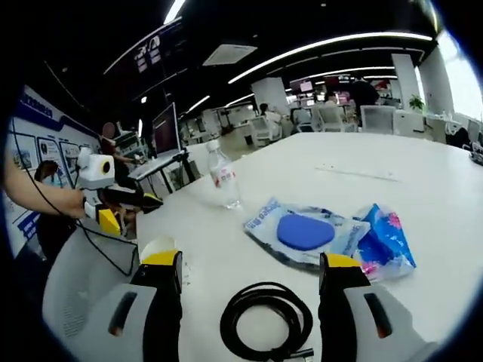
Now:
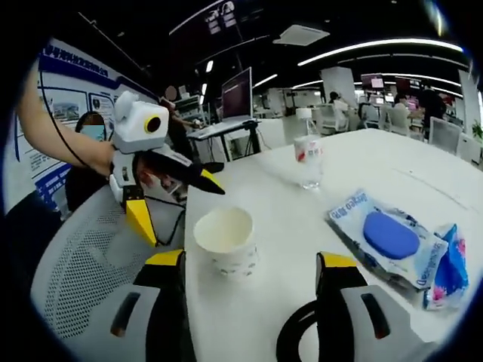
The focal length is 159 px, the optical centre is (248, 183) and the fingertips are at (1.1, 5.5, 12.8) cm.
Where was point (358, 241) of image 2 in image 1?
[270, 243]
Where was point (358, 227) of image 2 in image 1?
[271, 231]
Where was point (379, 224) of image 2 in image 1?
[292, 224]
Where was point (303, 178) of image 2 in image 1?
[224, 200]
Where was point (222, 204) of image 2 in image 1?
[161, 235]
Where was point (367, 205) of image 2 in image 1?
[280, 210]
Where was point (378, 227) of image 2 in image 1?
[291, 227]
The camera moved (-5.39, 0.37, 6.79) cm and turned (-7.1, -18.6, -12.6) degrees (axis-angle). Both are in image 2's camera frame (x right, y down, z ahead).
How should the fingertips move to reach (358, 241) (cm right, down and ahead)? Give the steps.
Match in image 1: (270, 243)
Lens distortion: too large to triangulate
Depth by eye: about 17.0 cm
Right of the camera: about 15.1 cm
Down from the camera: about 8.0 cm
Offset = (right, down, depth) - fingertips = (15.1, 8.0, 17.0) - (1.1, 5.5, 12.8) = (14.0, 2.5, 4.2) cm
Would the fingertips close on that exact spot? no
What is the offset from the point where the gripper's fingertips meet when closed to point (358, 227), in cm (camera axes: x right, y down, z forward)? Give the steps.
Match in image 1: (271, 231)
Lens distortion: too large to triangulate
Depth by eye: about 19.7 cm
Right of the camera: about 16.8 cm
Down from the camera: about 6.7 cm
Offset = (right, down, depth) - fingertips = (16.8, 6.7, 19.7) - (1.1, 5.5, 12.8) = (15.7, 1.2, 6.9) cm
Would the fingertips close on that exact spot? no
